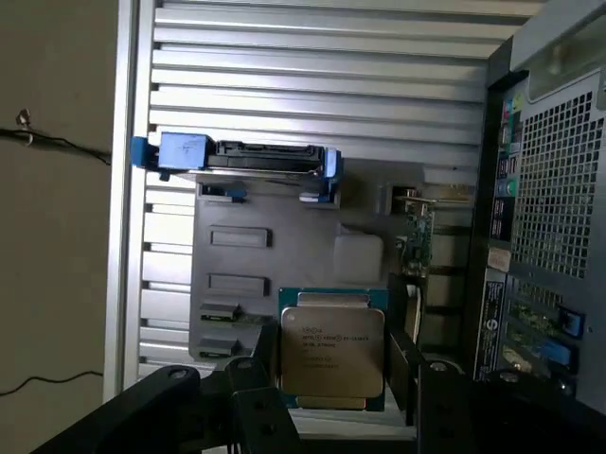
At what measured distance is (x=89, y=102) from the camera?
1.20 meters

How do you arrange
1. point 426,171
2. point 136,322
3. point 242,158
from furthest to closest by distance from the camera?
point 136,322, point 426,171, point 242,158

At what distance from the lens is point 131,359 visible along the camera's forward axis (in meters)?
0.38

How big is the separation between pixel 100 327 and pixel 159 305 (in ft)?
3.43

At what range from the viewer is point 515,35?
0.922ft

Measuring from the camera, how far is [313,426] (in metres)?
0.37

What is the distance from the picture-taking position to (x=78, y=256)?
4.041 feet

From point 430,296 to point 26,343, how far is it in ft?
4.75

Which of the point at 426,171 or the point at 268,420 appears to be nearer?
the point at 268,420

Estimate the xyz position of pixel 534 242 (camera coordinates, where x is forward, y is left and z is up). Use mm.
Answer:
(261, -164, -8)

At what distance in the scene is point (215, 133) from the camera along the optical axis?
0.36 m

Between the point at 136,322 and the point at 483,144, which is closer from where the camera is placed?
the point at 483,144

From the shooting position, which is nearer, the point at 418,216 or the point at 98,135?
the point at 418,216

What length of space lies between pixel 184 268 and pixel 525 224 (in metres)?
0.30

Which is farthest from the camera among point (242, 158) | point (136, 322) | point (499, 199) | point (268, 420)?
point (136, 322)

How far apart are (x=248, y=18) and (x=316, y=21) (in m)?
0.07

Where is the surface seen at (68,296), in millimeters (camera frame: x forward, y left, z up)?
(1243, 788, -220)

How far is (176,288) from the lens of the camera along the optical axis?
37.2 cm

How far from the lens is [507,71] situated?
29.1 centimetres

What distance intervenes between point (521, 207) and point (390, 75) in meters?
0.17

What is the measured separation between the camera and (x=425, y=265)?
0.908 ft

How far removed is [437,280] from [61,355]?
136.5 centimetres

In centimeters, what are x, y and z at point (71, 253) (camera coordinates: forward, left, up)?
(123.3, 77.1, -7.6)
